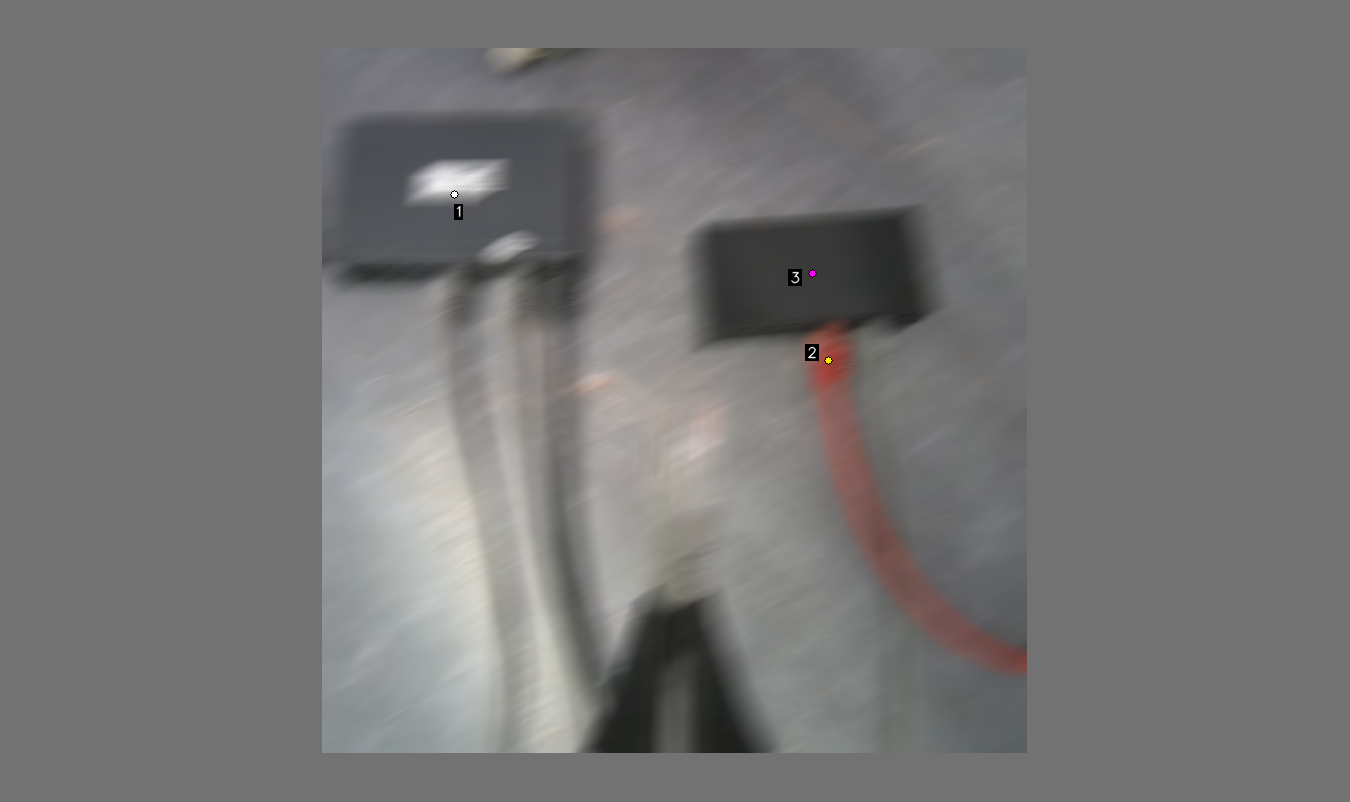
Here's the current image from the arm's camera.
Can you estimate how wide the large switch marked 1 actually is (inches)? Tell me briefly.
For the large switch marked 1, the width is 4.0 inches.

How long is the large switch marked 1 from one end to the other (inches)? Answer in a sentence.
In the real world, the longest dimension of the large switch marked 1 is about 6.3 inches.

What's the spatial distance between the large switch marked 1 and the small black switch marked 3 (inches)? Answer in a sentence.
The estimated distance from the small black switch marked 3 to the large switch marked 1 is 9.2 inches.

